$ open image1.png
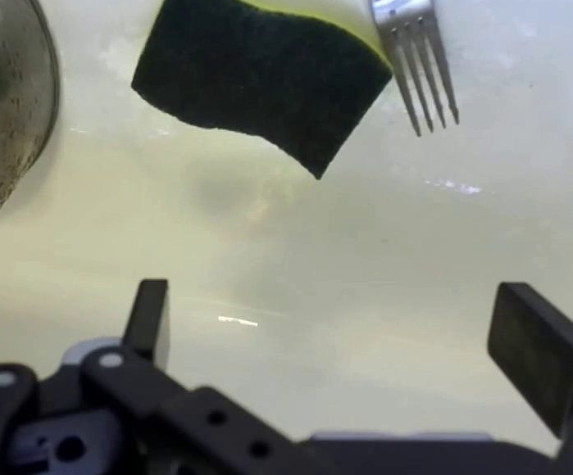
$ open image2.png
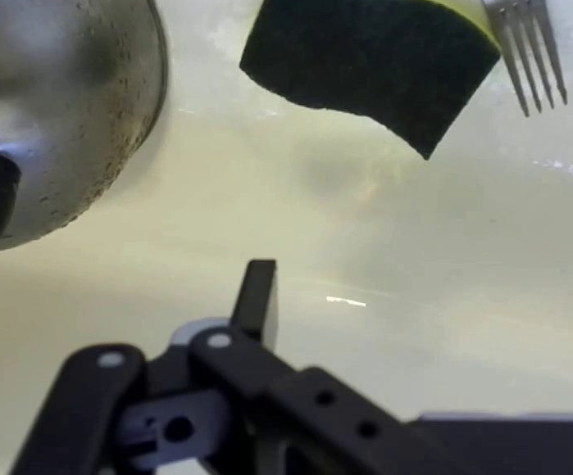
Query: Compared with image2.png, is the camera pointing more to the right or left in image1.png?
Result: Right.
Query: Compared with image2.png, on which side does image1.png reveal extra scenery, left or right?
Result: Right.
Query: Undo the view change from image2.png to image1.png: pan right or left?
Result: Left.
